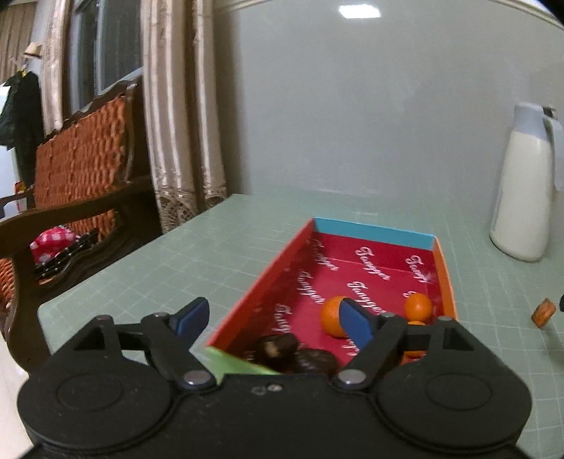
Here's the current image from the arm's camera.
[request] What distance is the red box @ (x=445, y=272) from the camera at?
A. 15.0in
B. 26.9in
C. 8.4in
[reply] C.
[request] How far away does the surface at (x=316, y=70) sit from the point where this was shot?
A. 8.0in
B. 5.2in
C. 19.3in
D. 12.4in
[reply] C.
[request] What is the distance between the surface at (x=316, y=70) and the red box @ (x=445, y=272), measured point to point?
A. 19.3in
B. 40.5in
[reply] A.
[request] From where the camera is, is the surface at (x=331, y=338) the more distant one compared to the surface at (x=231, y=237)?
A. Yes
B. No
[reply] B.
